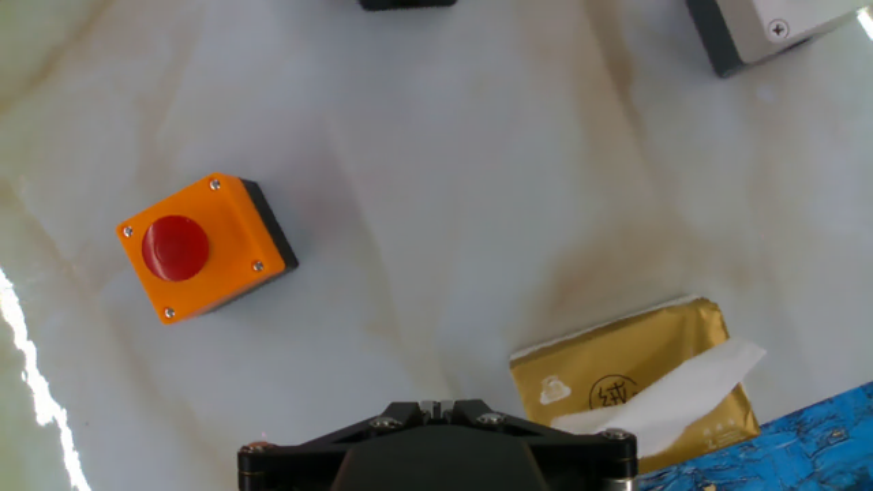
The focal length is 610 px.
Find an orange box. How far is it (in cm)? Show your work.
Position in the image: (208, 247)
Edges: (140, 278), (270, 212)
Span in the image = sqrt((270 - 140)**2 + (278 - 212)**2) = 146 px
Physical span ~ 9.4 cm
Depth = focal length * physical span / span in the image = 610 * 9.4 / 146 = 39.3 cm
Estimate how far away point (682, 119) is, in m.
0.431
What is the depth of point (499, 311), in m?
0.444
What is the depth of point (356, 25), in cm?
44.6
